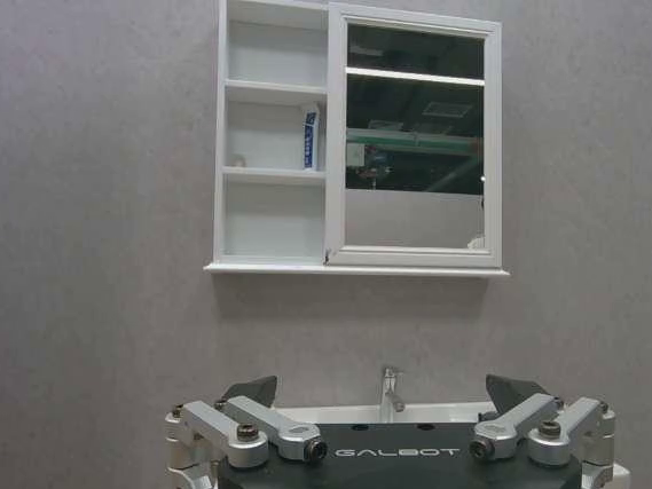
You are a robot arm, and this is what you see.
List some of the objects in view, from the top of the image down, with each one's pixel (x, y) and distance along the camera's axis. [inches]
- white toothpaste tube: [311, 111]; 47.3 in
- white mirror cabinet: [351, 139]; 45.8 in
- silver faucet: [390, 403]; 46.2 in

